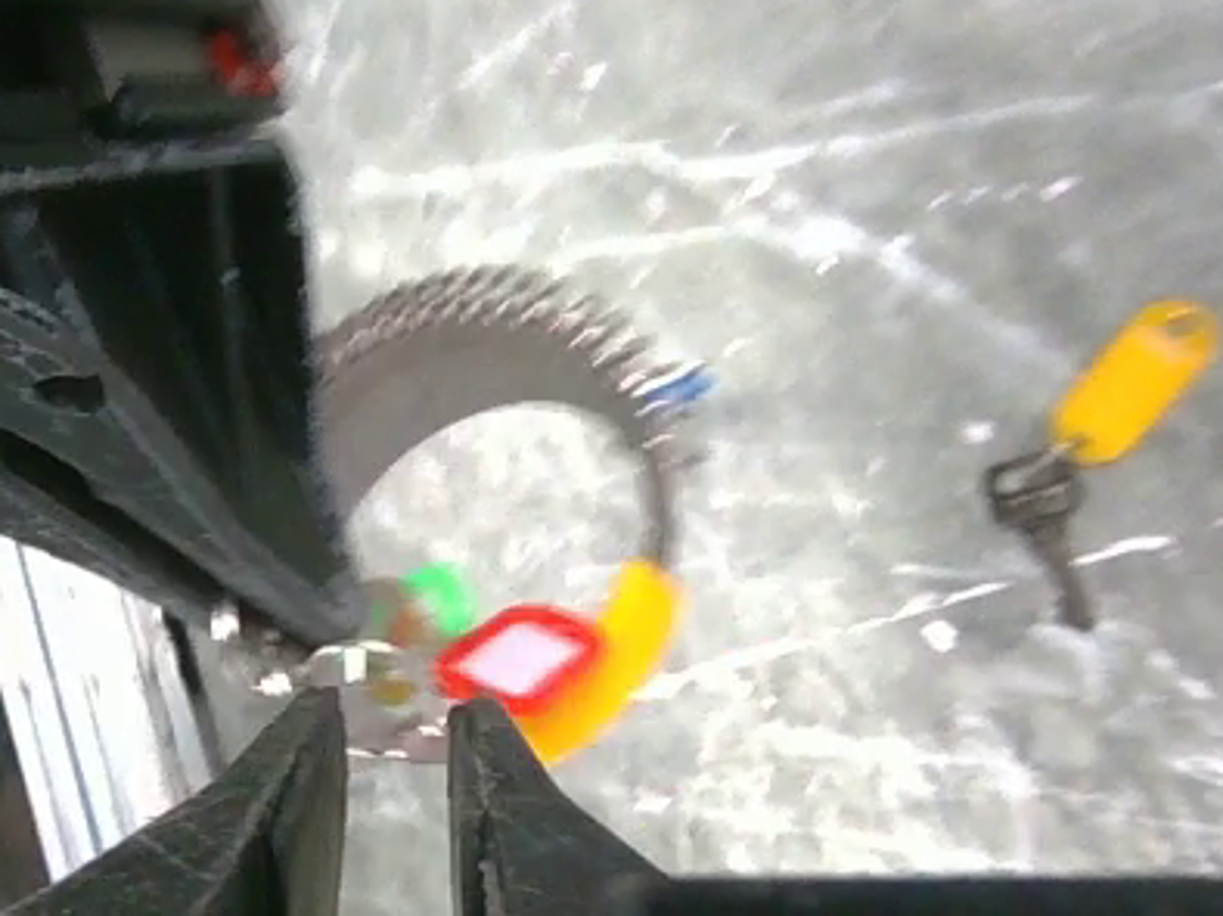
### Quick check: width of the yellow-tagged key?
0.9 inches

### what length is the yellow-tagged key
2.0 inches

